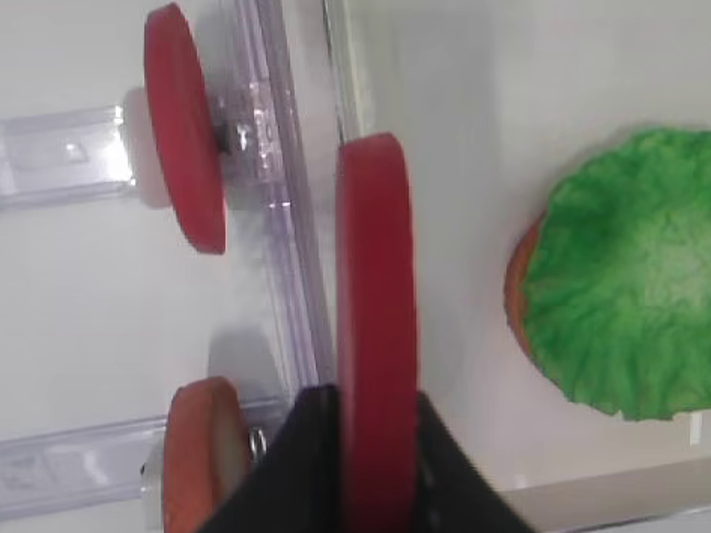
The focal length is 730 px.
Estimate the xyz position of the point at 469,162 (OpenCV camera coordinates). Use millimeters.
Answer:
(46, -42, 296)

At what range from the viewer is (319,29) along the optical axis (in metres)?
0.279

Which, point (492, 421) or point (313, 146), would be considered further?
point (492, 421)

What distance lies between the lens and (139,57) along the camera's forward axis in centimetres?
27.5

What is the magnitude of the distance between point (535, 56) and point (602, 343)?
4.61 inches

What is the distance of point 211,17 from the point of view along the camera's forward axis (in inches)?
10.79

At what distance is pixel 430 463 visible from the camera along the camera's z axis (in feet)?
0.301

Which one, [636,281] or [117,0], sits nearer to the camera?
[117,0]

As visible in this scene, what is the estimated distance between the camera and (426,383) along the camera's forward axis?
316 mm

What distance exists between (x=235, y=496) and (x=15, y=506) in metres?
0.269

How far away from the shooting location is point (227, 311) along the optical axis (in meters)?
0.301

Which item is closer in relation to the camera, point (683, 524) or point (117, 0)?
point (117, 0)

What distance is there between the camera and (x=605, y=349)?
0.298 metres

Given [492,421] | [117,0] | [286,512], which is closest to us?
[286,512]

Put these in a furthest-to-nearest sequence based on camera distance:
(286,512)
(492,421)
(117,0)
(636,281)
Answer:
(492,421)
(636,281)
(117,0)
(286,512)

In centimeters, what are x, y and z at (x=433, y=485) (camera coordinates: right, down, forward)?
(0.9, 2.6, 8.7)

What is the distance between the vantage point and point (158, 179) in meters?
0.286

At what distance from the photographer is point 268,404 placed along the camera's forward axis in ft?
1.018

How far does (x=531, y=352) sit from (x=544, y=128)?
0.295ft

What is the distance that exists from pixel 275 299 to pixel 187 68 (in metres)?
0.114

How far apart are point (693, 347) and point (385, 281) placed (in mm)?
256

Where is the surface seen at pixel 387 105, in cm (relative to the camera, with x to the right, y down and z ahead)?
(1.2, -6.3, 28.8)

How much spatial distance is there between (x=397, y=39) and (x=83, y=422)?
0.653 feet
